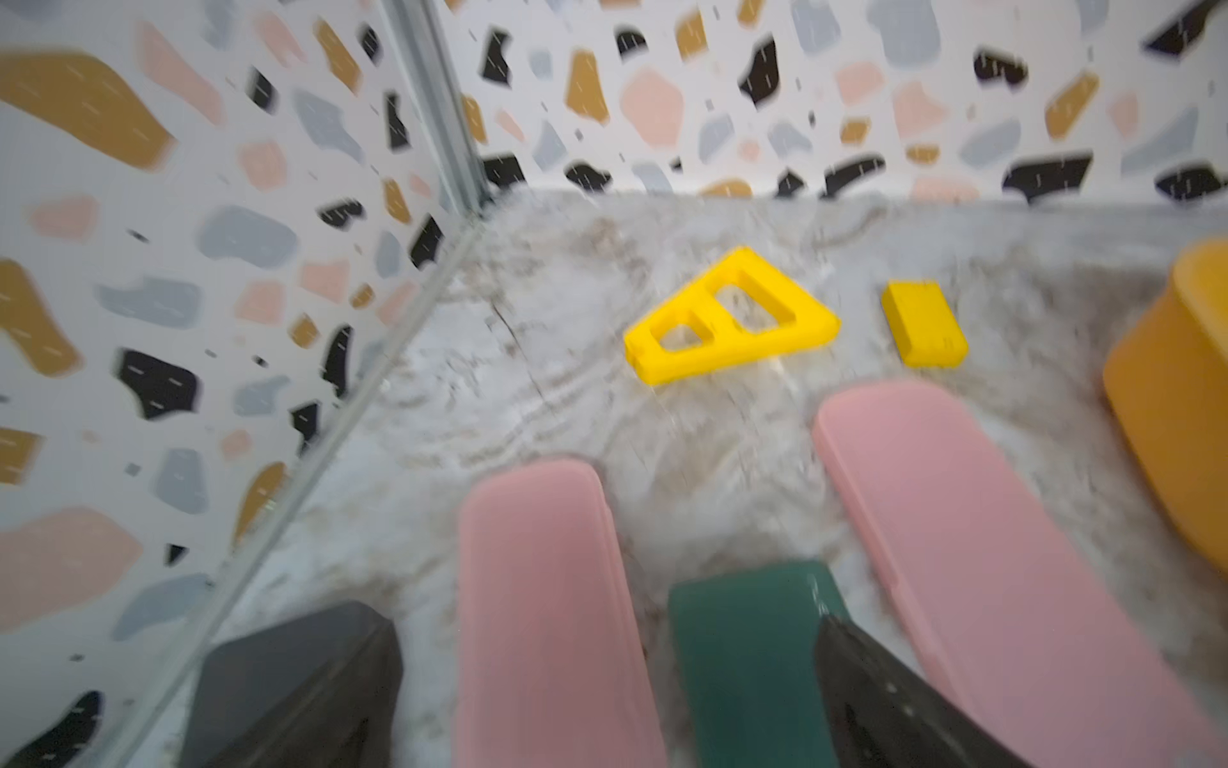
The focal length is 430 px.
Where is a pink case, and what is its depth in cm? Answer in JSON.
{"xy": [556, 705], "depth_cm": 16.8}
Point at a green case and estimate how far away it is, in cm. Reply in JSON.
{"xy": [744, 619], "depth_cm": 17.1}
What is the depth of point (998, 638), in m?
0.177
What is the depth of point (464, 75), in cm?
40.8
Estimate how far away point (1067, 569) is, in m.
0.183
